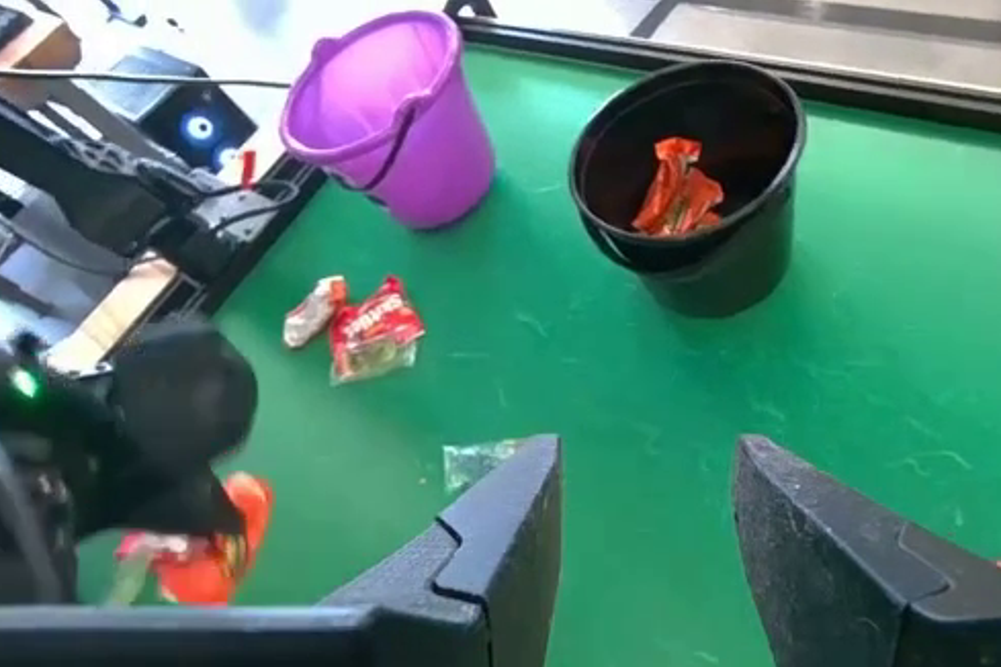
Grasp planning: width of the red candy packet @ (379, 330)? No need to be exact. About 8 cm, judging by the image.
Length of the straight line joining the red candy packet @ (379, 330) and the black bucket @ (711, 271)? No need to be exact. Approximately 30 cm.
Camera distance of the black bucket? No need to be exact. Its depth is about 40 cm.
